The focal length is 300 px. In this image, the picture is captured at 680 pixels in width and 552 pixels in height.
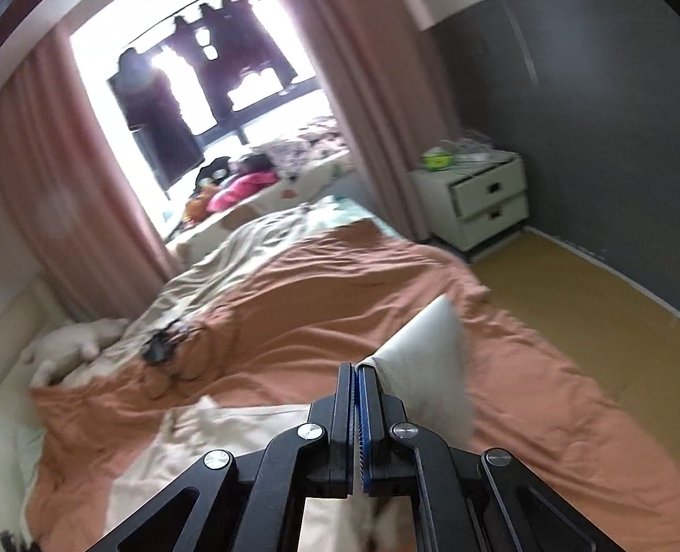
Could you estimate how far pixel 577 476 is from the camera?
0.683 feet

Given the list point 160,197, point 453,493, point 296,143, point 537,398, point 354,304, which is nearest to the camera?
point 453,493

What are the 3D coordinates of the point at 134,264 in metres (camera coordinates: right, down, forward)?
(-1.096, -0.078, 1.336)

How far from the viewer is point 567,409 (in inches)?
11.21

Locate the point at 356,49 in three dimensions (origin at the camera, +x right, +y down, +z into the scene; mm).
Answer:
(64, -1078, 1126)

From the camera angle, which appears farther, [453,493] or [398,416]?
[398,416]

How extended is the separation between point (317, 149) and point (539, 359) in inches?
59.09

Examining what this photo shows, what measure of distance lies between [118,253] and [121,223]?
165mm

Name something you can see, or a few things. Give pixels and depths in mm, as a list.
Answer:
- white nightstand [476,199]: 1137 mm

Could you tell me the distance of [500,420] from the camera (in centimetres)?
32.6

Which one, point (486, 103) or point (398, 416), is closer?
point (398, 416)

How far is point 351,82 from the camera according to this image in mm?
1188

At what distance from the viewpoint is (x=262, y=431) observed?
0.485 meters

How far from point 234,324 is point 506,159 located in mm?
1255

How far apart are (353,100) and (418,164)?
453mm

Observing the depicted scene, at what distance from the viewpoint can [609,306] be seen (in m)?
0.752

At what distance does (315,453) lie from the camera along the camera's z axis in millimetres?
71

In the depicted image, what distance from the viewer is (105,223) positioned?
1.196 meters
